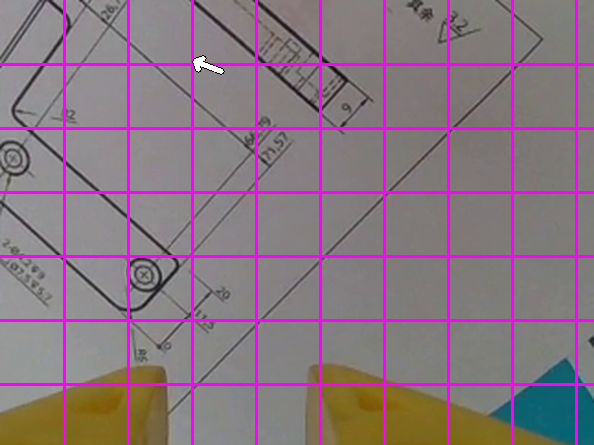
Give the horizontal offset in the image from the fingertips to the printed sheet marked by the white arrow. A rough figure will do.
8 millimeters to the left.

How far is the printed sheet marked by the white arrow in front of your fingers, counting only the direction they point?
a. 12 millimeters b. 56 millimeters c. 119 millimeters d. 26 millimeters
b.

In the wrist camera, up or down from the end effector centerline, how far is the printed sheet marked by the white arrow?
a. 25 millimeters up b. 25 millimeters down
a.

